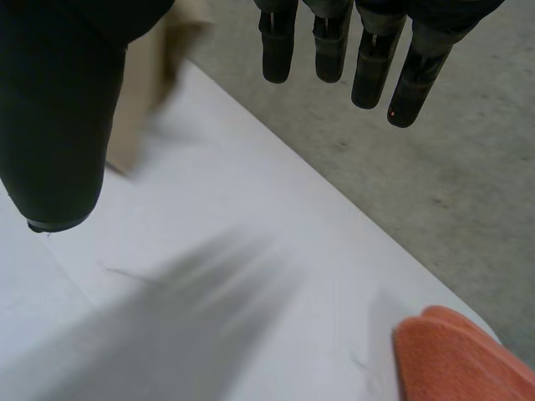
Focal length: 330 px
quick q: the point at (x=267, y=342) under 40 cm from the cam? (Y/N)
Y
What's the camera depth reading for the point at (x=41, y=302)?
I'd say 18.4 cm.
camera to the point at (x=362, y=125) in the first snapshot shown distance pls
Estimated at 63.0 cm.
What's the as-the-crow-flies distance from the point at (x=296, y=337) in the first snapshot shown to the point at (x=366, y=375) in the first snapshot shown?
Roughly 7.7 cm in a straight line.
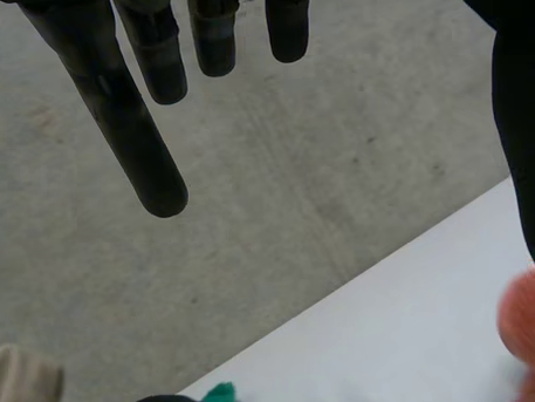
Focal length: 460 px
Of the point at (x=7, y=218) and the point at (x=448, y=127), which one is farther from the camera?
The point at (x=448, y=127).
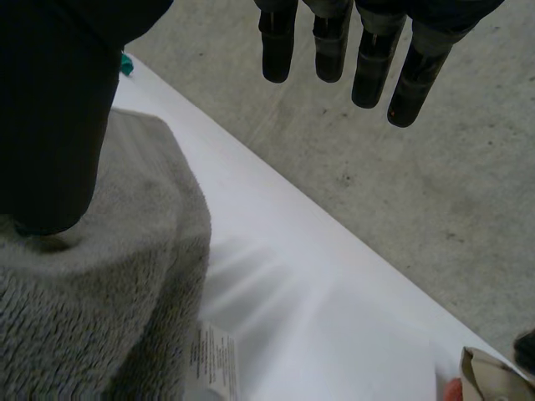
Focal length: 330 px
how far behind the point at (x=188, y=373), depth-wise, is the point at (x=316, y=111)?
Looks like 45.7 cm.
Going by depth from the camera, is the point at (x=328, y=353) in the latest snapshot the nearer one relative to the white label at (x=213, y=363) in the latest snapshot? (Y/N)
N
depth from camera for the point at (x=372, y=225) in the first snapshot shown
I'd say 63.2 cm.
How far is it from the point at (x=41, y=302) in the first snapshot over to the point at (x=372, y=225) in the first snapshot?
Close to 55.8 cm.
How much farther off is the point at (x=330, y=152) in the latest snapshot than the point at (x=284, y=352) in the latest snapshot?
Roughly 39.6 cm.
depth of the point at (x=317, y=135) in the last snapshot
The depth is 64.1 cm.
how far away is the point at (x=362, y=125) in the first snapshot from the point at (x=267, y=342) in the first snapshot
Straight line: 48.8 cm.
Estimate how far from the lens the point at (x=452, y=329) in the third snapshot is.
50.4 cm, roughly.
